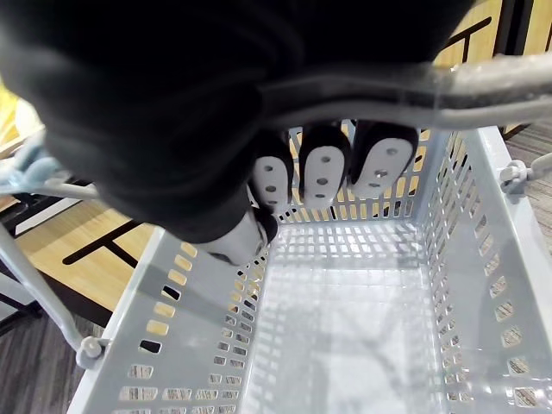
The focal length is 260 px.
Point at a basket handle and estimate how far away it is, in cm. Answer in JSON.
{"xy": [500, 82], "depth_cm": 5.7}
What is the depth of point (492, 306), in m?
0.142
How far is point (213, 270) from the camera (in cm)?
27.3
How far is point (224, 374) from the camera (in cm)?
27.7
